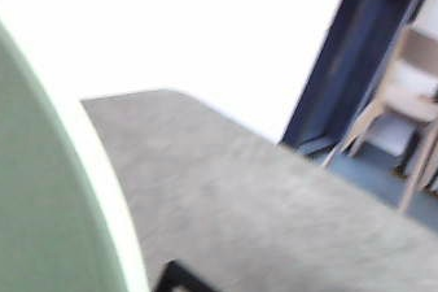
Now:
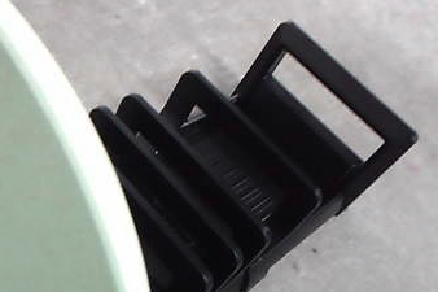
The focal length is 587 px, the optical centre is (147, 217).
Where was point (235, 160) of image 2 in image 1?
out of view
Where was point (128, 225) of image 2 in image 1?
moved
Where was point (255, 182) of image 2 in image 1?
out of view
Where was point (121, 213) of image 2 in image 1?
moved
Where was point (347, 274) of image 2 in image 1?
out of view
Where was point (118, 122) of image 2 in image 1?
out of view
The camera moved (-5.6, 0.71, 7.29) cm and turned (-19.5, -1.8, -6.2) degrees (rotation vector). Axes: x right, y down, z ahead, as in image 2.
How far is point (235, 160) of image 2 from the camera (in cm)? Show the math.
In image 1: out of view, so can't triangulate
Depth ≈ 35.6 cm
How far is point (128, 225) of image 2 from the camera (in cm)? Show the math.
In image 1: it moved, so can't triangulate
Depth ≈ 10.2 cm
